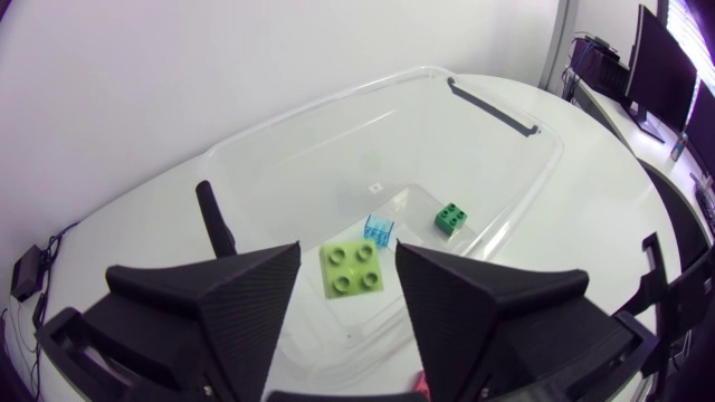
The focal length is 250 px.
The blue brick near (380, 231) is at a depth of 29.6 centimeters.
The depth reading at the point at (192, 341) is 3.6 centimeters.
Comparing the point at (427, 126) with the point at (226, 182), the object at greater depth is the point at (427, 126).
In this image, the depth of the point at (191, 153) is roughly 46.6 centimeters.
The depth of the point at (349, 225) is 33.6 centimeters.
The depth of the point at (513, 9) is 61.9 centimeters.
